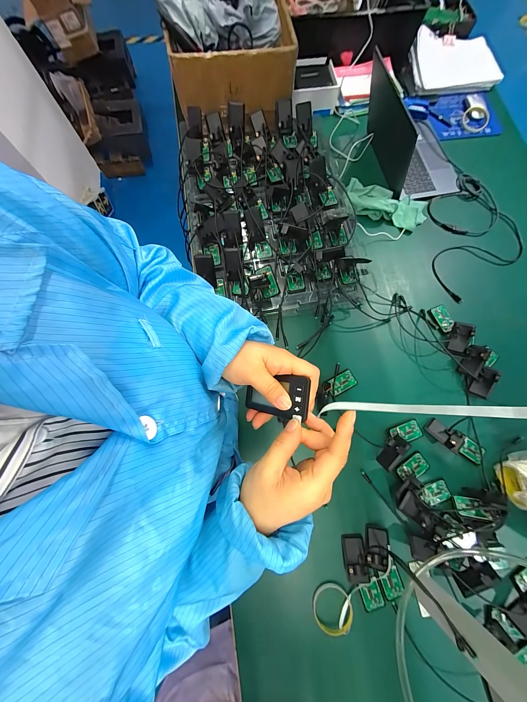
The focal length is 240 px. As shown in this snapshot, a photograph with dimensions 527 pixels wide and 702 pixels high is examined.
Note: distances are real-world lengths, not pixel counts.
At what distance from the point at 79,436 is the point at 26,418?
3.7cm

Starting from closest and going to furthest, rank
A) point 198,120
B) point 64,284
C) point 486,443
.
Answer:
point 64,284 < point 486,443 < point 198,120

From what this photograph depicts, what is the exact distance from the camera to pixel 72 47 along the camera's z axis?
58.12 inches

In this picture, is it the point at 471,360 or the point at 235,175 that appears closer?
the point at 471,360

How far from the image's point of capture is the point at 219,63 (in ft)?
2.114

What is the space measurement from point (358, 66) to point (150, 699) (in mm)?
1509

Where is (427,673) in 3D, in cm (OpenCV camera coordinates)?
(32.8, 64.8, 49.0)

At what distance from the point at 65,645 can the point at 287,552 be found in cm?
15.8

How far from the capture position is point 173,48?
0.652 metres

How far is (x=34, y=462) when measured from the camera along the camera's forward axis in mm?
156

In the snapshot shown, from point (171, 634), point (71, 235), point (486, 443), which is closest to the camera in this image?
point (71, 235)

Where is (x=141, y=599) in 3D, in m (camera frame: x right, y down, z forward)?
(-0.091, 0.185, 0.182)

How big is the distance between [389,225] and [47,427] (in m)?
0.928

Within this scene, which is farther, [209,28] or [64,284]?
[209,28]

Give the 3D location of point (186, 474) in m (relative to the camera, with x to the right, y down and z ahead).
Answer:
(-0.071, 0.113, 0.224)

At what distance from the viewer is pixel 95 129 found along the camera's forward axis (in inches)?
54.30

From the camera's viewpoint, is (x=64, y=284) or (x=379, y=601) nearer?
(x=64, y=284)

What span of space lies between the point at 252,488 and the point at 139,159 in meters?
2.081

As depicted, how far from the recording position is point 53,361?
0.150 meters

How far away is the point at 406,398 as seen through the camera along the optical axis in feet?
2.041

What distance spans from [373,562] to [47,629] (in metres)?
0.602

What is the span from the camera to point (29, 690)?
0.135m

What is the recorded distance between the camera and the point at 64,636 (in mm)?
148
